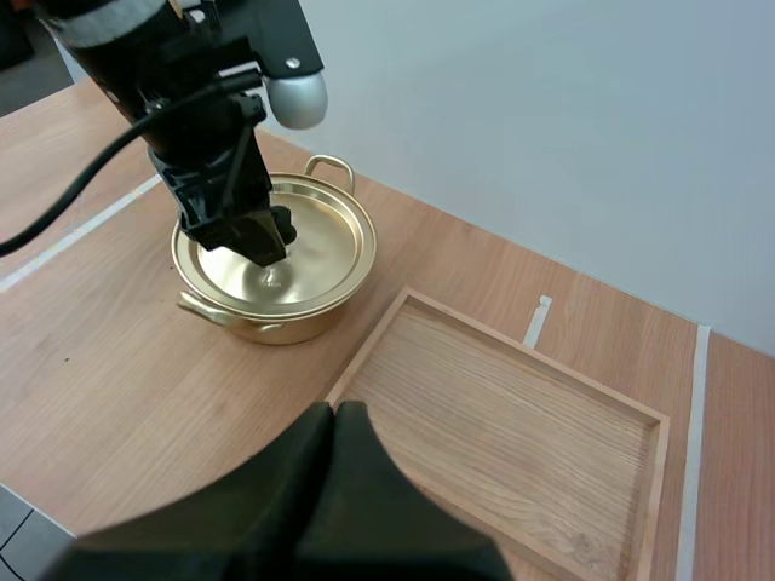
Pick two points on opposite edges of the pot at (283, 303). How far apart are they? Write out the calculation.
Physical span ≈ 17.6 cm
Edge pixels: (178, 304), (370, 222)
Span in pixels = √((370 - 178)² + (304 - 222)²) = 209 px
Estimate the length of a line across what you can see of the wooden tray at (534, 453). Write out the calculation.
Physical span ≈ 25.9 cm
Edge pixels: (348, 365), (656, 519)
Span in pixels = √((656 - 348)² + (519 - 365)²) = 344 px
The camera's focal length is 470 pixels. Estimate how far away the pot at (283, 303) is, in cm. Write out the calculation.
Depth = focal length · physical span / span in pixels = 470 · 17.6 / 209 = 39.6 cm
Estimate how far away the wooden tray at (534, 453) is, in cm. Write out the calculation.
Depth = focal length · physical span / span in pixels = 470 · 25.9 / 344 = 35.4 cm
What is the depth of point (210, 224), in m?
0.27
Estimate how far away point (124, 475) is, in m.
0.34
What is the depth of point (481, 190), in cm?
51.2
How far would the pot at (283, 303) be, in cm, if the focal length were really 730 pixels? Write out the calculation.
Depth = focal length · physical span / span in pixels = 730 · 17.6 / 209 = 61.5 cm
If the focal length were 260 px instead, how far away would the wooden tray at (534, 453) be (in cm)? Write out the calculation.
Depth = focal length · physical span / span in pixels = 260 · 25.9 / 344 = 19.6 cm
